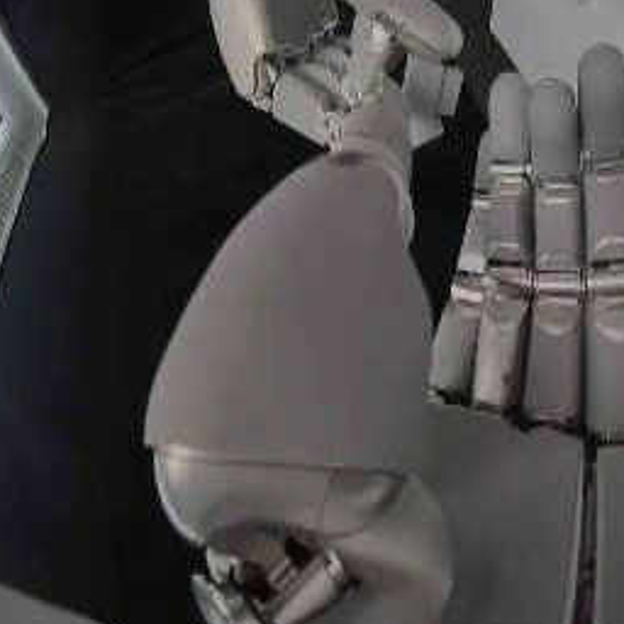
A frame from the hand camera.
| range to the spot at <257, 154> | 0.87 meters |
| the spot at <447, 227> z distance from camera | 0.66 meters |
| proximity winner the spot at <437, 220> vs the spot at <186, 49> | the spot at <437, 220> |
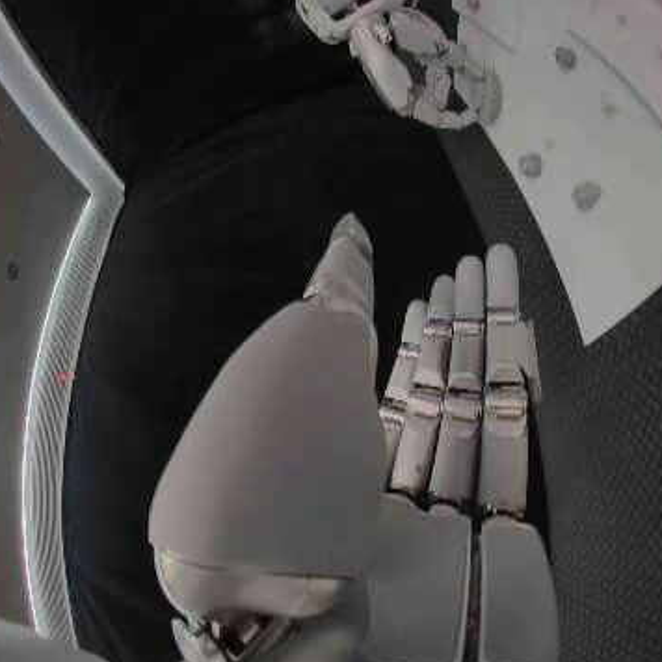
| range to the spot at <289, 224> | 0.83 meters |
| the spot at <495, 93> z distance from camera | 0.22 meters |
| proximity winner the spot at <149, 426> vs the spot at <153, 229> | the spot at <149, 426> |
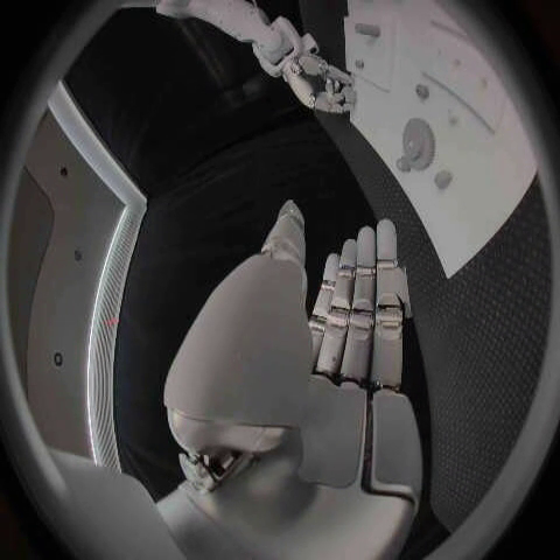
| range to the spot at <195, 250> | 0.85 meters |
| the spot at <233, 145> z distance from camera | 1.15 meters |
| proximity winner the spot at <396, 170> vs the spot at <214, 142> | the spot at <396, 170> |
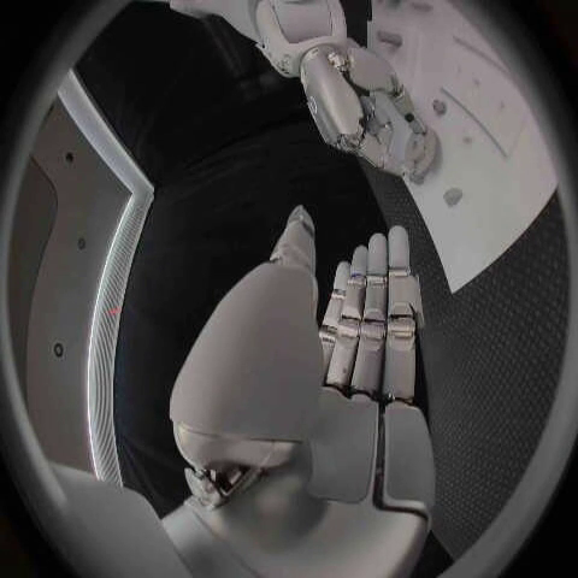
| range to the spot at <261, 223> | 0.80 meters |
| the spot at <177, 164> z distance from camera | 1.13 meters |
